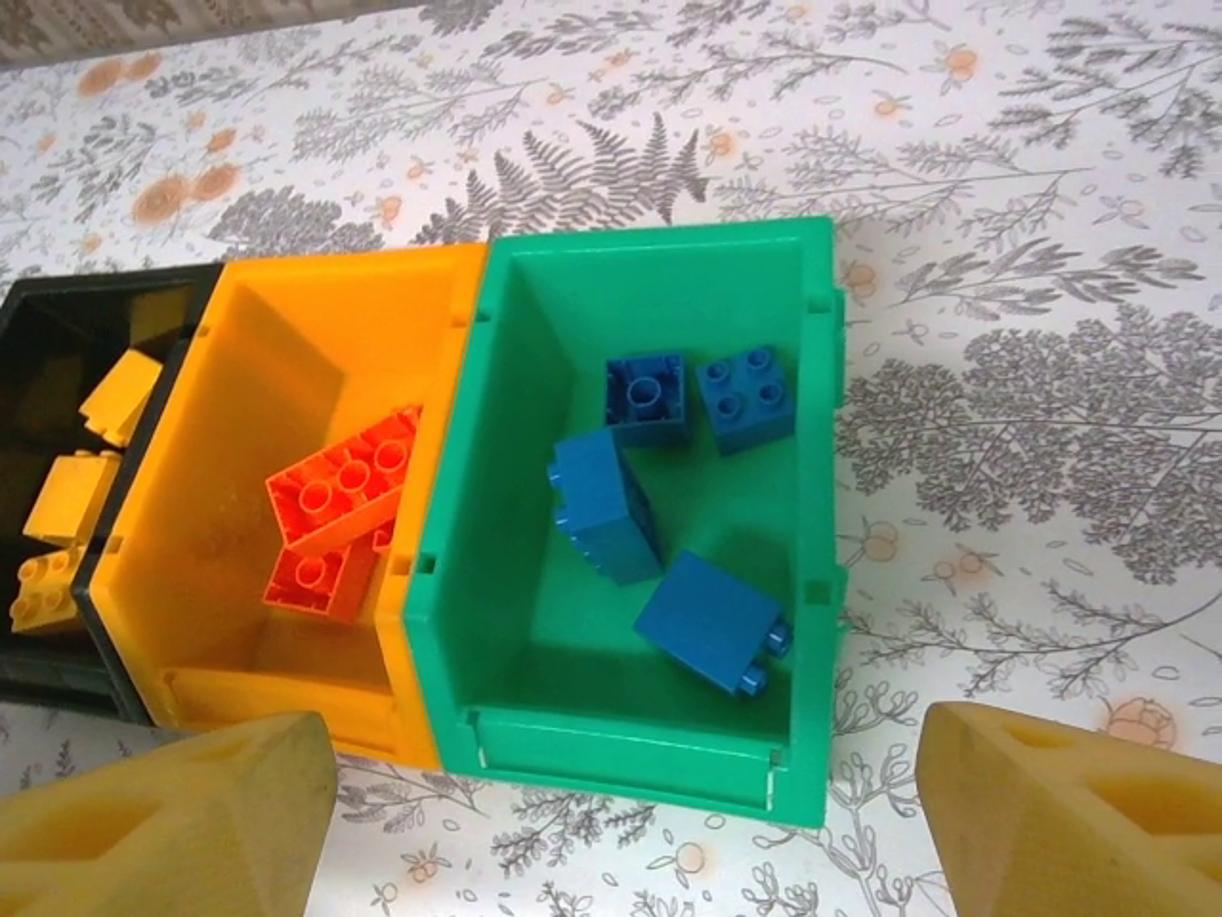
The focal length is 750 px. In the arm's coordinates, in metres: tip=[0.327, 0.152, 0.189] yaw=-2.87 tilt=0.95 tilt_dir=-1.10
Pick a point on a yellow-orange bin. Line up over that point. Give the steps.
Yellow-orange bin: pixel (251, 383)
Going straight down, the gripper lands at: (752, 799)
Gap right in the picture ≈ -0.186 m
Gap up in the picture ≈ 0.161 m
Picture right, in the arm's axes = (cos(yaw), sin(yaw)) = (cos(-2.87), sin(-2.87)) = (-0.963, -0.268)
Picture up, in the arm's axes = (-sin(yaw), cos(yaw)) = (0.268, -0.963)
Move = gap right × picture right + gap up × picture up = -0.186 × (-0.963, -0.268) + 0.161 × (0.268, -0.963) = (0.222, -0.105) m
Target = tip + move = (0.327, 0.152) + (0.222, -0.105) = (0.549, 0.047) m
Length of the move = √(0.222² + (-0.105)²) = 0.246 m
Already lined up (within 0.02 m)? 0.246 ≥ 0.02, so no
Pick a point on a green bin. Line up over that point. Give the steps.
Green bin: pixel (631, 755)
Going straight down, the gripper lands at: (752, 799)
Gap right in the picture ≈ -0.034 m
Gap up in the picture ≈ 0.013 m
Picture right, in the arm's axes = (cos(yaw), sin(yaw)) = (cos(-2.87), sin(-2.87)) = (-0.963, -0.268)
Picture up, in the arm's axes = (-sin(yaw), cos(yaw)) = (0.268, -0.963)
Move = gap right × picture right + gap up × picture up = -0.034 × (-0.963, -0.268) + 0.013 × (0.268, -0.963) = (0.036, -0.003) m
Target = tip + move = (0.327, 0.152) + (0.036, -0.003) = (0.363, 0.149) m
Length of the move = √(0.036² + (-0.003)²) = 0.036 m
Already lined up (within 0.02 m)? 0.036 ≥ 0.02, so no
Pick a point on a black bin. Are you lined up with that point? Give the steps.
Black bin: pixel (77, 295)
Going straight down, the gripper lands at: (752, 799)
Gap right in the picture ≈ -0.272 m
Gap up in the picture ≈ 0.210 m
Picture right, in the arm's axes = (cos(yaw), sin(yaw)) = (cos(-2.87), sin(-2.87)) = (-0.963, -0.268)
Picture up, in the arm's axes = (-sin(yaw), cos(yaw)) = (0.268, -0.963)
Move = gap right × picture right + gap up × picture up = -0.272 × (-0.963, -0.268) + 0.210 × (0.268, -0.963) = (0.318, -0.129) m
Target = tip + move = (0.327, 0.152) + (0.318, -0.129) = (0.645, 0.023) m
Length of the move = √(0.318² + (-0.129)²) = 0.343 m
Lined up (within 0.02 m)? 0.343 ≥ 0.02, so no
